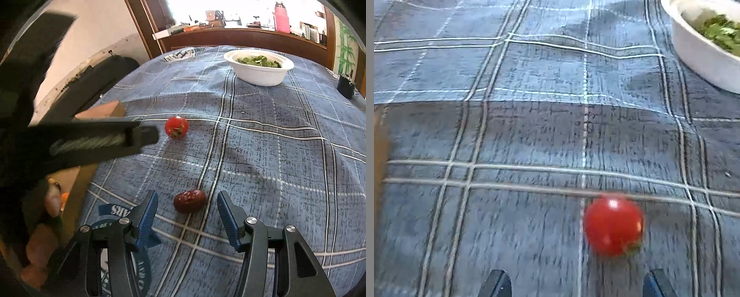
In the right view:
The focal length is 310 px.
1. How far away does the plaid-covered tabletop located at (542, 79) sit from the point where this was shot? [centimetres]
24.5 centimetres.
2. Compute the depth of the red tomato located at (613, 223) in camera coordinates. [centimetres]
15.0 centimetres.
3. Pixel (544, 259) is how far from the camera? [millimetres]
161 millimetres.
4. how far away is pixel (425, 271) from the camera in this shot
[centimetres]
15.3 centimetres.
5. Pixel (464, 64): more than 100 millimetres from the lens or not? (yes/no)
Yes.
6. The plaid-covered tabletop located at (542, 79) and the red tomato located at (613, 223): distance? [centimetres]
13.9 centimetres.
